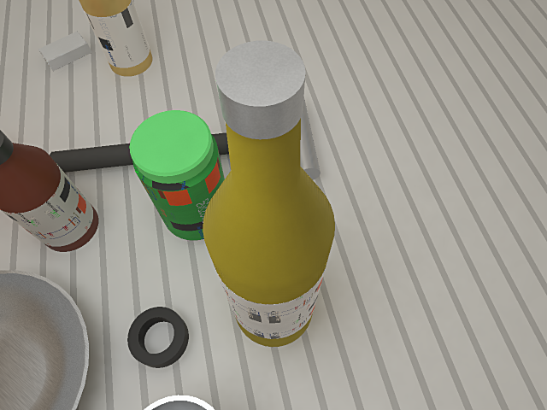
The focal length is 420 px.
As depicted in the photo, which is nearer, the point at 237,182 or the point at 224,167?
the point at 237,182

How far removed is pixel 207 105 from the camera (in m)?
0.525

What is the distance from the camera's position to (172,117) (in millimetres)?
352

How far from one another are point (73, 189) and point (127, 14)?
226 mm

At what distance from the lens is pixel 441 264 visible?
42.1 cm

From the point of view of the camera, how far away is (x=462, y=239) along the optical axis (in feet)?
1.422

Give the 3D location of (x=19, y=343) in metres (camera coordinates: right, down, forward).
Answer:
(-0.236, 0.129, 0.386)

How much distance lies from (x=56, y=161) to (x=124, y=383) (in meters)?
0.250

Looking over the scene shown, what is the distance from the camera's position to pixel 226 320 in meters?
0.398

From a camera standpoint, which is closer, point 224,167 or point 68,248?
point 68,248

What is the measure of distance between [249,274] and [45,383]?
0.272m

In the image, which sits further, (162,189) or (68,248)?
(68,248)

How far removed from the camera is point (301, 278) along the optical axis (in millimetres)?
223

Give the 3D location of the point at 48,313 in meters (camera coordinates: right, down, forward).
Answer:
(-0.211, 0.101, 0.389)

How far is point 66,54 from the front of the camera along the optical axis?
1.807 ft

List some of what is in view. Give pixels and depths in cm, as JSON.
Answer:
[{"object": "block", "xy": [65, 50], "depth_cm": 55.0}]

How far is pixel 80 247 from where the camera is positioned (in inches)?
17.16

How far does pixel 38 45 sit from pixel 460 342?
641mm
